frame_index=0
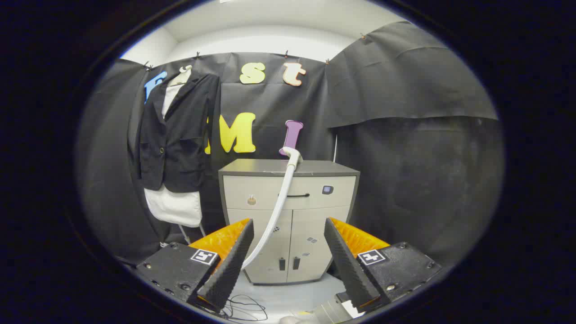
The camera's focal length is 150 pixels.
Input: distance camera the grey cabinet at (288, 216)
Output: 0.524 metres
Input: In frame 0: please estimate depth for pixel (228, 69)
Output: 0.818 metres
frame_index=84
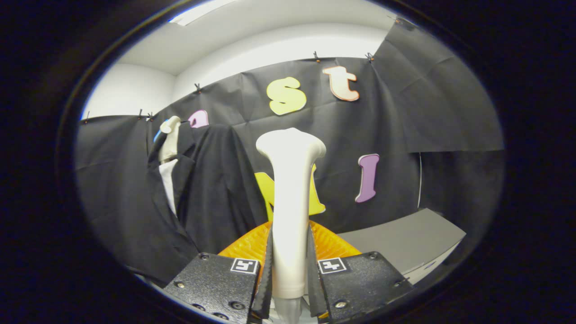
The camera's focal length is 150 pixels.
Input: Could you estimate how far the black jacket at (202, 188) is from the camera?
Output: 0.274 metres
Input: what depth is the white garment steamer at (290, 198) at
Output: 0.124 metres
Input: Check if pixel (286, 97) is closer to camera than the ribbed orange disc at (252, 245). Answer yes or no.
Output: no
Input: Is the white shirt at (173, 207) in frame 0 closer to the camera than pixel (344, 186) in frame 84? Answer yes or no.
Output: yes
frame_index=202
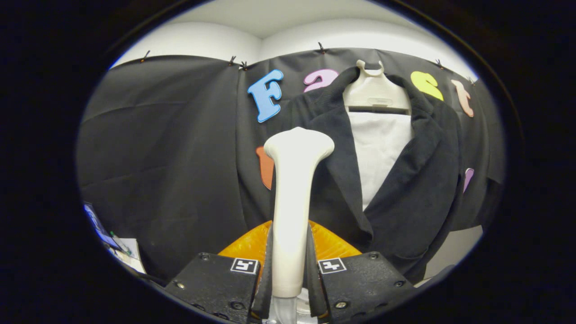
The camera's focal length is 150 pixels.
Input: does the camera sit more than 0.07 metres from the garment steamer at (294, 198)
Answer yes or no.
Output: yes
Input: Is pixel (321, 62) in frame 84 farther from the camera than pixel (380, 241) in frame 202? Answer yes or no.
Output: yes
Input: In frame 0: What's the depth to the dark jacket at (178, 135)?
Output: 0.437 metres
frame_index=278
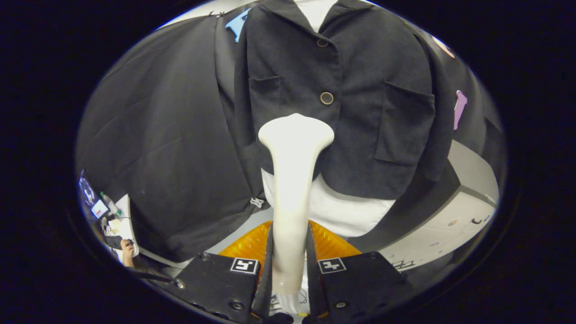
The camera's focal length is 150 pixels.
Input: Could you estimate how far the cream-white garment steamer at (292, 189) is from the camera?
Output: 0.129 metres
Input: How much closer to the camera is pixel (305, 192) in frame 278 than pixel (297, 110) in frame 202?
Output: 0.154 metres
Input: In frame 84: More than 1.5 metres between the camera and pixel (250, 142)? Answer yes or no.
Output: no
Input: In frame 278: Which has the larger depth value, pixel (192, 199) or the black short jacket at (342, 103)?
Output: pixel (192, 199)
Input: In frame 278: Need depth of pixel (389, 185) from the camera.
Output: 0.193 metres
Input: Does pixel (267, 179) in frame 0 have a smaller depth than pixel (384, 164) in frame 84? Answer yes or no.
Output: yes
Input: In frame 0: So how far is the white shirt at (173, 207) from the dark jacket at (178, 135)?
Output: 0.348 metres
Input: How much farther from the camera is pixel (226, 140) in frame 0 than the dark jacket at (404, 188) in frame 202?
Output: 0.721 metres
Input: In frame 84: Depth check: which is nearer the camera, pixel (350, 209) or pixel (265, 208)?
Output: pixel (265, 208)
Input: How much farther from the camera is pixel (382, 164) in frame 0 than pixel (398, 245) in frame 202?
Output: 0.434 metres
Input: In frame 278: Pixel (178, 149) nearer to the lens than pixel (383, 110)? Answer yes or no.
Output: no
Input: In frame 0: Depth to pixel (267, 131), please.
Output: 0.969 metres
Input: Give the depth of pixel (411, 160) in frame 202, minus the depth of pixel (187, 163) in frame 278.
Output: -0.520 metres
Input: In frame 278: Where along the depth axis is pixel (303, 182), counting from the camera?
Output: 0.134 metres
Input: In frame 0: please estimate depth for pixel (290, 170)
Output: 0.470 metres
